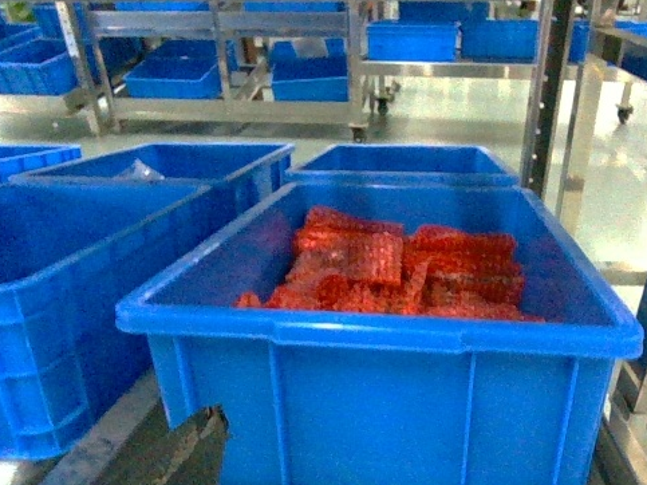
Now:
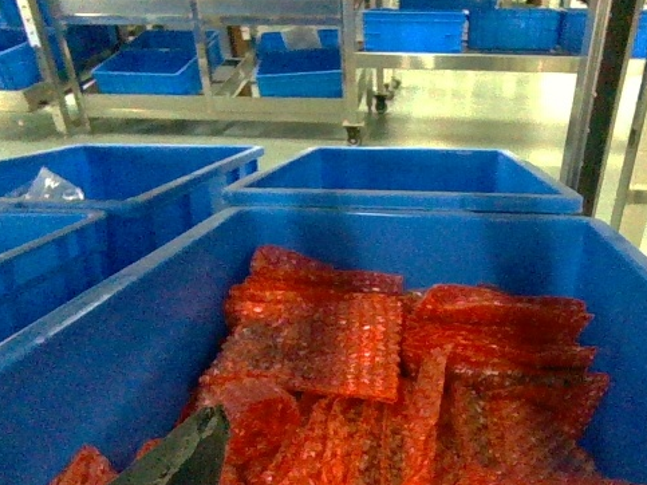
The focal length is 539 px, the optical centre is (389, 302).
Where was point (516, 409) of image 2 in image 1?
[469, 295]
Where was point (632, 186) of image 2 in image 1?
[568, 176]
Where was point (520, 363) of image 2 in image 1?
[472, 271]
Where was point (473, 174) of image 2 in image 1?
[457, 164]
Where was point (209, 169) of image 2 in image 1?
[263, 160]
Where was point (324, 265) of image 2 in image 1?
[354, 218]
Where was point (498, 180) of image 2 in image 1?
[475, 167]
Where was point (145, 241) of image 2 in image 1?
[230, 206]
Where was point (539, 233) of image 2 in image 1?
[491, 198]
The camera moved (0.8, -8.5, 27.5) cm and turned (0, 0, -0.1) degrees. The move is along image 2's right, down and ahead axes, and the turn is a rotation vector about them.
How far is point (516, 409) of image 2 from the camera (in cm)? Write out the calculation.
Match in image 1: (469, 295)
Lens distortion: small
With the camera's turn undone = (469, 295) rotated by (0, 0, 0.1) degrees = (469, 295)
Shift in y = 295 − 409 = -114 px
Pixels from centre = 295 − 302 = -7 px
Depth = (focal length × move down − pixels from centre × move ahead) / shift = (539 × (-8.5) − (-7) × 27.5) / (-114) = (-4581.5 − (-192.5)) / (-114) = -4389 / (-114) = 38.5 cm
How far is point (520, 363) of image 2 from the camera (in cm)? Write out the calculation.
Match in image 1: (472, 271)
Lens distortion: small
With the camera's turn undone = (472, 271) rotated by (0, 0, 0.1) degrees = (472, 271)
Shift in y = 271 − 363 = -92 px
Pixels from centre = 271 − 302 = -31 px
Depth = (focal length × move down − pixels from centre × move ahead) / shift = (539 × (-8.5) − (-31) × 27.5) / (-92) = (-4581.5 − (-852.5)) / (-92) = -3729 / (-92) = 40.5 cm
